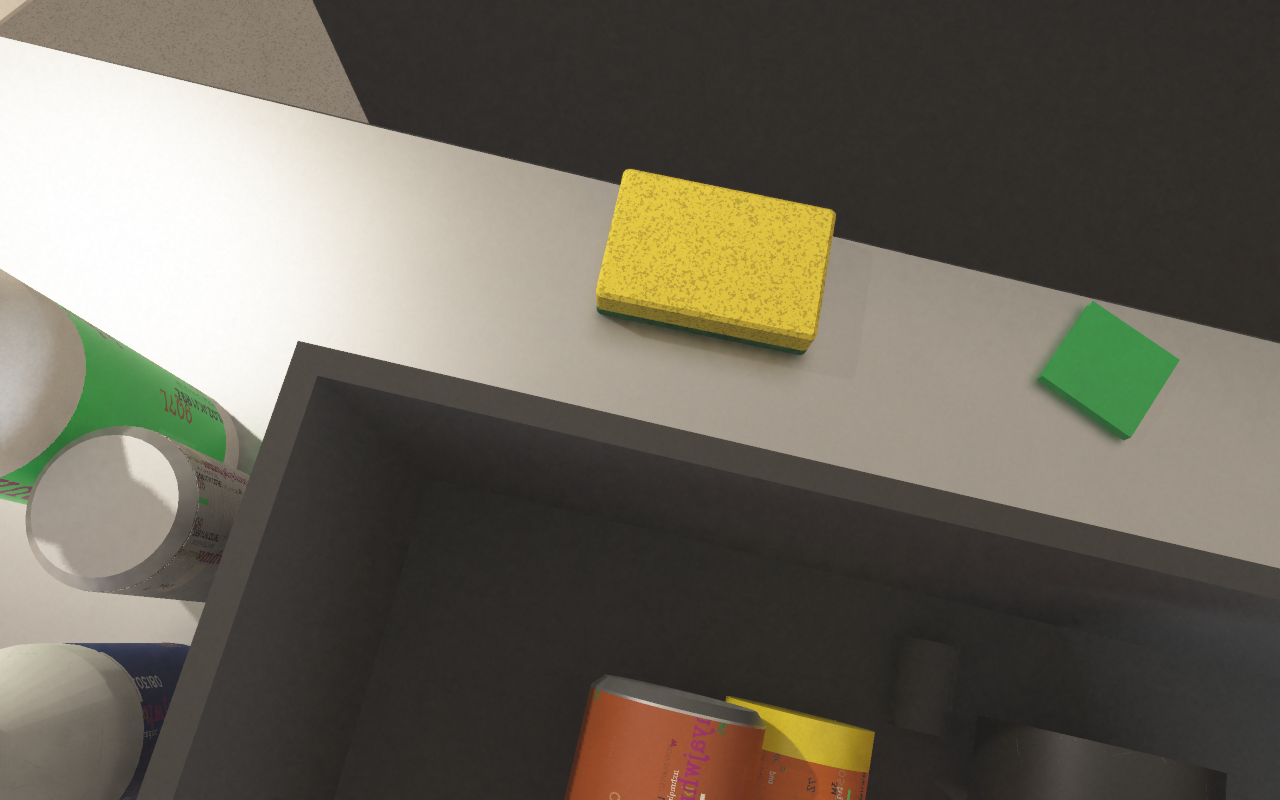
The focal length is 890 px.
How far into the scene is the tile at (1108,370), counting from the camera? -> It's 43.9 centimetres away.
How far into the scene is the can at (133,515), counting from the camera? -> It's 27.9 centimetres away.
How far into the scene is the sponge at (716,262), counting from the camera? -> It's 42.6 centimetres away.
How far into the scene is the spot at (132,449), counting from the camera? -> It's 28.5 centimetres away.
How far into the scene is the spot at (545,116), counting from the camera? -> It's 93.9 centimetres away.
